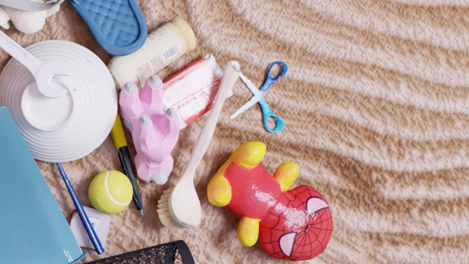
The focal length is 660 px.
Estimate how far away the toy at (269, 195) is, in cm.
104.0
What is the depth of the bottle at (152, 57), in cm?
99.1
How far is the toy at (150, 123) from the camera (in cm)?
97.4
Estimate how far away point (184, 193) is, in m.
0.966
